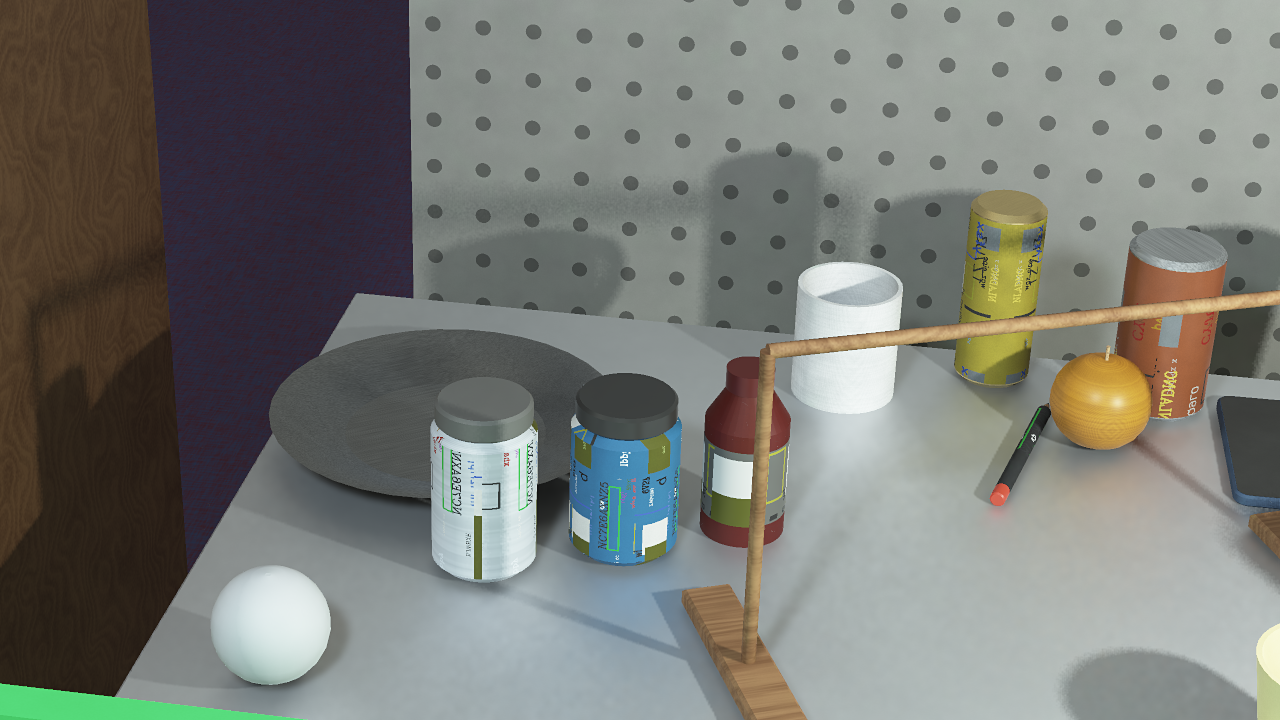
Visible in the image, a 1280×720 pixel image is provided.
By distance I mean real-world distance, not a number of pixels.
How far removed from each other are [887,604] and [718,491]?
127 millimetres

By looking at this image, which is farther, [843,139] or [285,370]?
[285,370]

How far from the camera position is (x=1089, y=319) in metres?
1.262

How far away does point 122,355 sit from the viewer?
1.691 meters

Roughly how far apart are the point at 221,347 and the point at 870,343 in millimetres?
2313

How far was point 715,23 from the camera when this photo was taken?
1.837m

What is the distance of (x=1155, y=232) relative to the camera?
5.208 feet

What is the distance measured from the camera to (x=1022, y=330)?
4.112 feet

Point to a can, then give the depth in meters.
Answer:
(1172, 339), 1.567 meters

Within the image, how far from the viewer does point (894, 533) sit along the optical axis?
1459 millimetres

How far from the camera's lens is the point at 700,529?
1456mm

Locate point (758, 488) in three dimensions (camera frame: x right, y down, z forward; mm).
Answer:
(65, 70, 1253)

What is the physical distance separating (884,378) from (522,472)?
33.8 centimetres

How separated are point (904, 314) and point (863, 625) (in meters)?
0.603

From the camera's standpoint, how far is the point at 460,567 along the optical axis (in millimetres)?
1386

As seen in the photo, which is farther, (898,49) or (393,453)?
(898,49)

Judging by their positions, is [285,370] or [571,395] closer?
[571,395]

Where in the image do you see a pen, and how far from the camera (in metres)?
(1020, 455), 1.533 metres

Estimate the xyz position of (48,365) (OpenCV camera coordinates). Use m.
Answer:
(-0.398, 0.004, 1.548)
